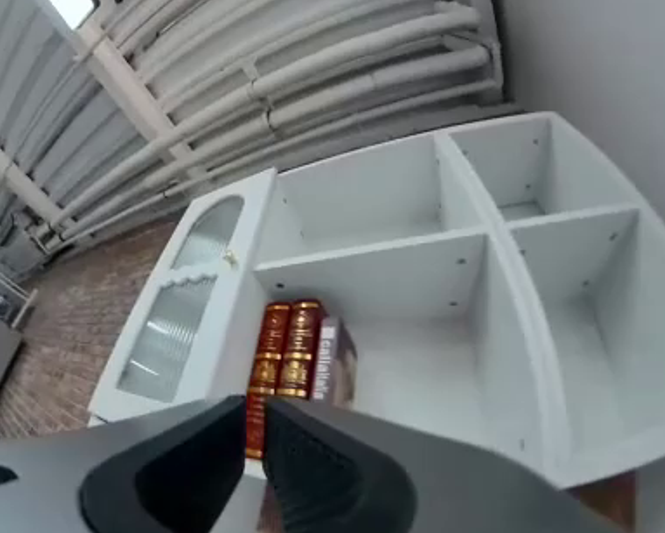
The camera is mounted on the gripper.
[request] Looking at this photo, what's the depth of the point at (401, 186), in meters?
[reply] ~0.67 meters.
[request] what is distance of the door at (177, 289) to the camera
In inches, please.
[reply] ~19 inches.
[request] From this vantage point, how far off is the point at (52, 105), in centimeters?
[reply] ~109 centimeters.
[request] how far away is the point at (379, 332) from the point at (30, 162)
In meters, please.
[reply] ~3.36 meters.
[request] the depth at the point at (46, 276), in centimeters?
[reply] ~193 centimeters.
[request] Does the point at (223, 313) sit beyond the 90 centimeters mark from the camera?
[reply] No.
